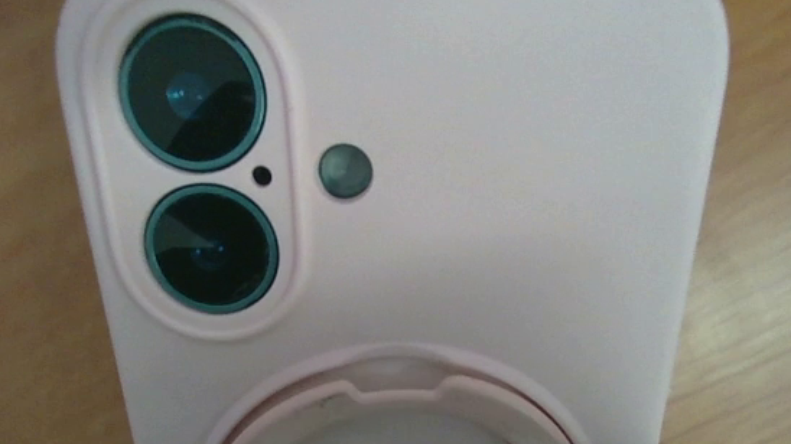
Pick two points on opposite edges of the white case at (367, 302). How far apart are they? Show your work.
Actual size ≈ 7.0 cm
Endpoints: (104, 302), (683, 302)
Apparent size = 683 − 104 = 579 px
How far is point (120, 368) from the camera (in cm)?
7.1
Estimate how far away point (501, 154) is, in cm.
6.2
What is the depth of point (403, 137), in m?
0.061
